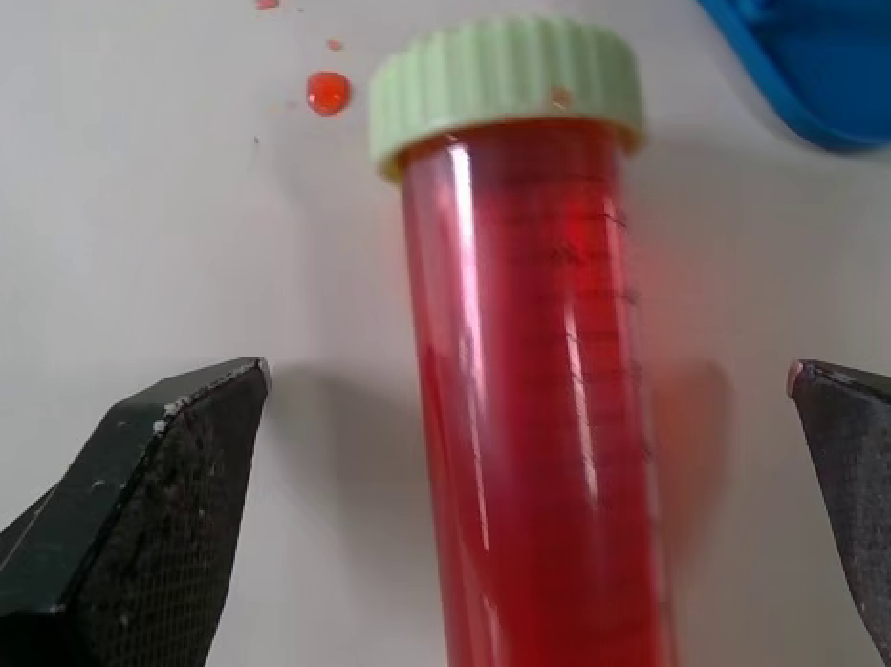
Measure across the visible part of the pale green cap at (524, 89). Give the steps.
Physical size ≈ 3.5 cm
Opposite edges: (369, 110), (640, 74)
Size in pixels = √((640 − 369)² + (110 − 74)²) = 273 px
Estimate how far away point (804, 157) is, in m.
0.121
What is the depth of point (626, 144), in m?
0.096
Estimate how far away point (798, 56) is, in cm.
12.1
